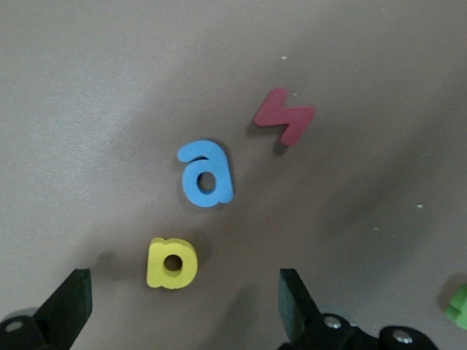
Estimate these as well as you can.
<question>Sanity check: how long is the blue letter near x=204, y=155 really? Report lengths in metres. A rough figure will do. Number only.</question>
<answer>0.03</answer>
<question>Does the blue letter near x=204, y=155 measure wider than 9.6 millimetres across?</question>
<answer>yes</answer>
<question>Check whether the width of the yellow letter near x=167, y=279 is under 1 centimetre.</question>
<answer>no</answer>
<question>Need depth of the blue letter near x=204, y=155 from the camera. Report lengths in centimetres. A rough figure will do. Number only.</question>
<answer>16</answer>
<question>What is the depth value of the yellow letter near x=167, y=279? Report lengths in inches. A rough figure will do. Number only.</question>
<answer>7</answer>
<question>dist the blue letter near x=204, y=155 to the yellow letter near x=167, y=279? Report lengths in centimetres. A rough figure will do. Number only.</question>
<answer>7</answer>
